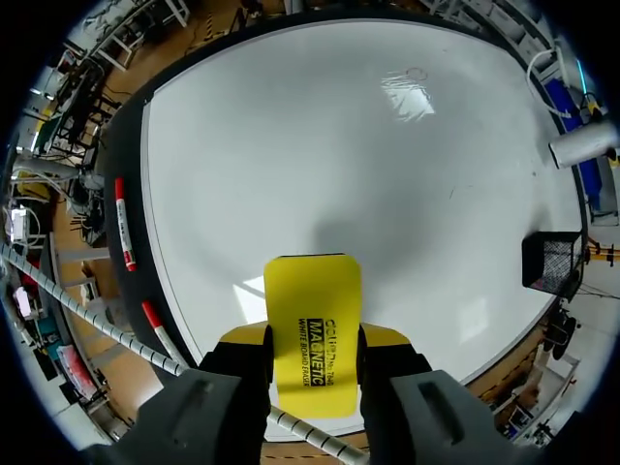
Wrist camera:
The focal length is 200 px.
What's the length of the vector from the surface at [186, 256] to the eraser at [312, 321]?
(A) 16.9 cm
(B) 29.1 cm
A
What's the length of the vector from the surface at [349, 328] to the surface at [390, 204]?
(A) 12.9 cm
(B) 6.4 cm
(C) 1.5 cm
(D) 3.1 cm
A
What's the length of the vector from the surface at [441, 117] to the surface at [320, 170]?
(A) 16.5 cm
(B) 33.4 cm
A
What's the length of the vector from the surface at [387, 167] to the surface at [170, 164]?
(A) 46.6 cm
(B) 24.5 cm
B
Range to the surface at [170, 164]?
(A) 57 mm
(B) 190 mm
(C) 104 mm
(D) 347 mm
B
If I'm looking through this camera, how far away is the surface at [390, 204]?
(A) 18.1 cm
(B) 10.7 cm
A
